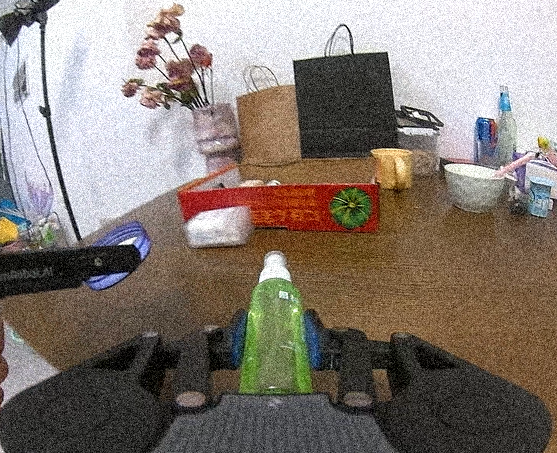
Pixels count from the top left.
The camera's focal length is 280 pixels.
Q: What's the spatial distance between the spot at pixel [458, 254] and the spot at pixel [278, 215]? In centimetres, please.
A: 25.5 centimetres
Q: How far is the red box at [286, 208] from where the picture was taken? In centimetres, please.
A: Looks like 40.7 centimetres.
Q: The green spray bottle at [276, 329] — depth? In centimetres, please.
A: Looks like 11.2 centimetres.
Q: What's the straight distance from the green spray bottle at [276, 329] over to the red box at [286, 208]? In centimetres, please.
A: Best guess: 30.3 centimetres.
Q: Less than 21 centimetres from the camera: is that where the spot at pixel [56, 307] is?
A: No.
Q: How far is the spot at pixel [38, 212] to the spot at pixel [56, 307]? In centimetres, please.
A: 209.6 centimetres or so.
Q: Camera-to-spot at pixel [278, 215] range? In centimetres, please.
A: About 41.6 centimetres.
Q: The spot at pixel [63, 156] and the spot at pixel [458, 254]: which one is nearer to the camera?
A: The spot at pixel [458, 254], by the look of it.
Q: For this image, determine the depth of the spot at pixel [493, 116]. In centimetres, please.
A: About 59.5 centimetres.
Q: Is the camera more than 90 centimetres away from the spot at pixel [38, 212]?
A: Yes.
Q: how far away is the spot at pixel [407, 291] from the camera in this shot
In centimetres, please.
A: Roughly 25.5 centimetres from the viewpoint.
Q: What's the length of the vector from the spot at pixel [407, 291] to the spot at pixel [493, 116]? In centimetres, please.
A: Best guess: 71.2 centimetres.
